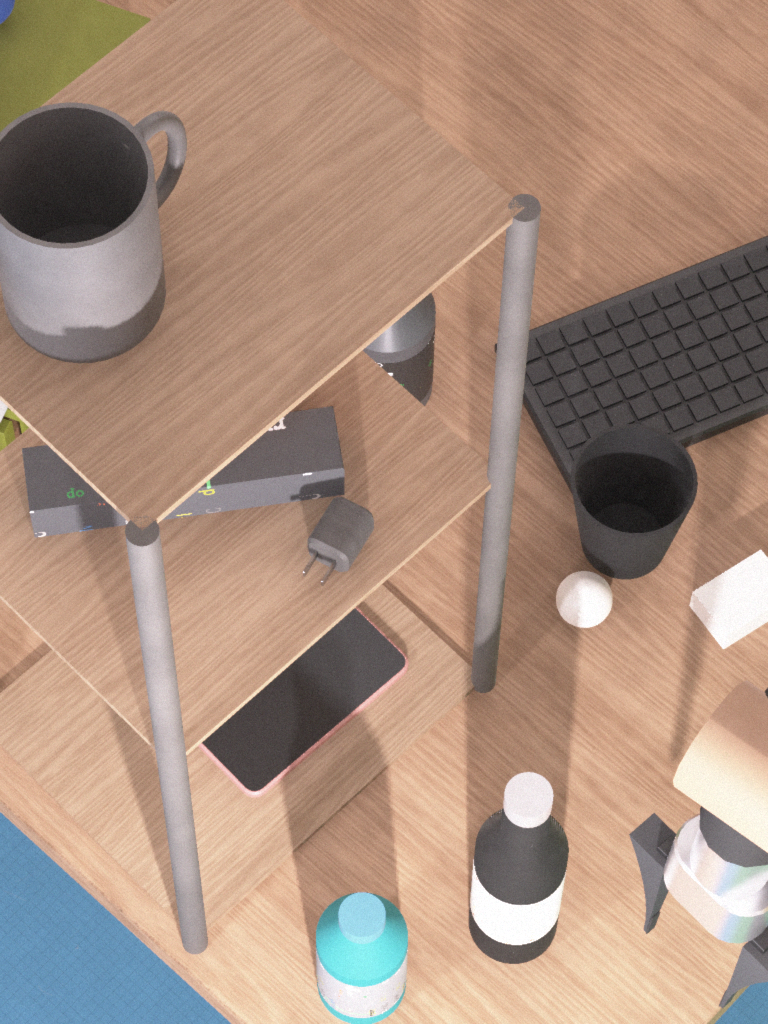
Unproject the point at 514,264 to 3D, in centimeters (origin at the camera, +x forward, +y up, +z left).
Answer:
(179.5, 13.4, -7.1)

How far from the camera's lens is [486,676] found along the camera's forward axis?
228.8 cm

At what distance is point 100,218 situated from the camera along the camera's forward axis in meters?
1.740

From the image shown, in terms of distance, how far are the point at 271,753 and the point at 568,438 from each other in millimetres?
322

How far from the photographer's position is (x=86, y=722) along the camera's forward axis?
2295 mm

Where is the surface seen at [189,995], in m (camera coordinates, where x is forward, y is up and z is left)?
(3.183, -0.464, 0.187)

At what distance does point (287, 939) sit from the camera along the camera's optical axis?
2.232m

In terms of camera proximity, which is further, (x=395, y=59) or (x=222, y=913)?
(x=395, y=59)

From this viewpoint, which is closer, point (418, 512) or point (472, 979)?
point (418, 512)

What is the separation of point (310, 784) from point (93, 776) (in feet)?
0.490

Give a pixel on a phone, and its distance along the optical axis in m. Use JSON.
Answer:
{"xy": [306, 704], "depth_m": 2.294}

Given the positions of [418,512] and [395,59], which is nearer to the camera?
[418,512]

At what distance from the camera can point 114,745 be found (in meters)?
2.288

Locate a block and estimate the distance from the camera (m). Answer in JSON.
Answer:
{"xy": [734, 600], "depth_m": 2.321}

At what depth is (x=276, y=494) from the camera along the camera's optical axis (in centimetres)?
201.2

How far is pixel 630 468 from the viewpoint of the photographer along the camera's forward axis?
2341mm

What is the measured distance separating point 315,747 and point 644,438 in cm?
31.4

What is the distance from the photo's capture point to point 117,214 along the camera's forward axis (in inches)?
68.12

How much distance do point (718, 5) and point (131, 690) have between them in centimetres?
88.7
